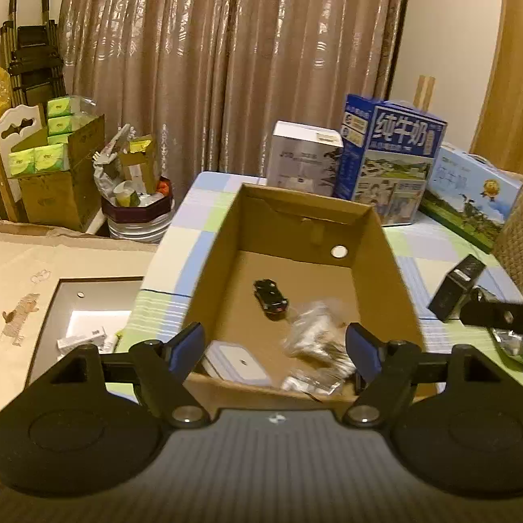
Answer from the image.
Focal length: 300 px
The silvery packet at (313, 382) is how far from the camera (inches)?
12.8 in.
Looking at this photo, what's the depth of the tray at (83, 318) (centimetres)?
64.2 cm.
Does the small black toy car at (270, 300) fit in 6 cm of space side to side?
Yes.
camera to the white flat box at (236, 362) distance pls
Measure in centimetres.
29.6 cm.
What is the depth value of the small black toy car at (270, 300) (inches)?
16.2 in.
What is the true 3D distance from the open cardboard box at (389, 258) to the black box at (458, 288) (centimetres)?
16.3 cm.
